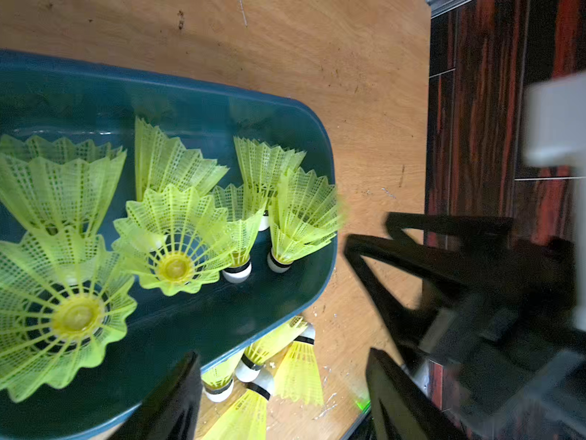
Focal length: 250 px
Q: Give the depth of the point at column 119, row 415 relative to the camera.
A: 0.123m
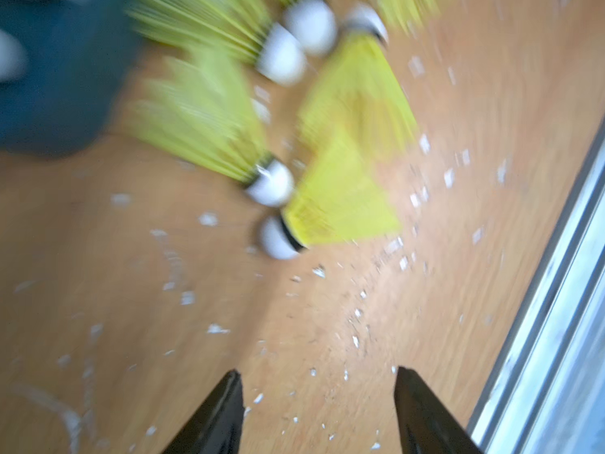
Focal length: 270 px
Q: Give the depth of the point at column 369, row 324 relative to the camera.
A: 0.193m
